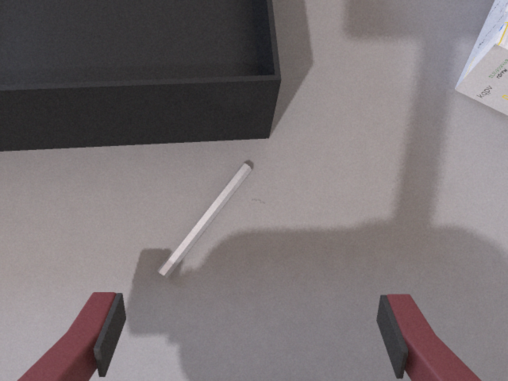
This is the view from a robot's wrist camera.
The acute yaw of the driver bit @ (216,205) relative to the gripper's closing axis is 55 deg.
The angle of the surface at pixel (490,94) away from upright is 0 deg.
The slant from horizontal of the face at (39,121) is 90 deg.
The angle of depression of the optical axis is 71 deg.
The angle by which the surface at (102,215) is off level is 0 deg.
